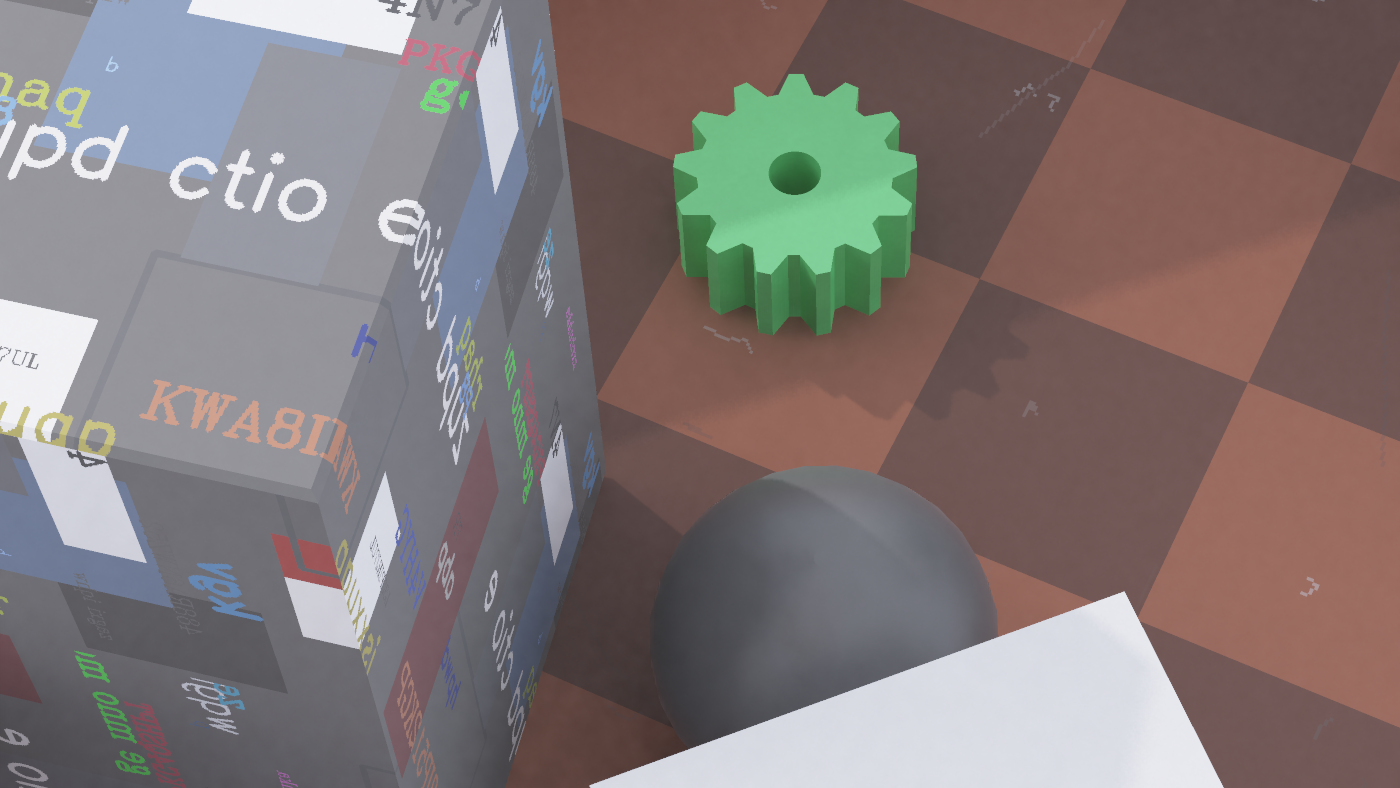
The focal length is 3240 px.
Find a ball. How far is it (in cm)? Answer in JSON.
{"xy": [808, 598], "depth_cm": 35.1}
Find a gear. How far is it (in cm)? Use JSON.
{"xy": [795, 205], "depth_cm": 40.7}
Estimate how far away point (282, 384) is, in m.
0.283
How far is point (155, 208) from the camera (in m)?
0.293
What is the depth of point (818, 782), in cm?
32.0
